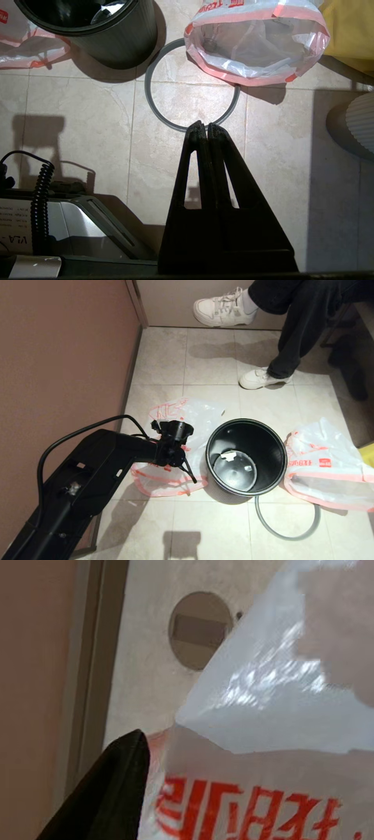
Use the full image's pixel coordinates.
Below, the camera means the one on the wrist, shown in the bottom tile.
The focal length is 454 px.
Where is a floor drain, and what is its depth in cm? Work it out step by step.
Pixel: (199, 630)
Edge pixels: (175, 657), (218, 595)
Size in the image = √((218 − 175)² + (657 − 595)²) = 75 px
Actual size ≈ 5.9 cm
Depth = focal length × actual size ÷ size in the image = 454 × 5.9 ÷ 75 = 35.7 cm
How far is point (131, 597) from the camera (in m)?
0.37
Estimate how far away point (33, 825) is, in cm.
40.0
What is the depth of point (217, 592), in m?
0.33
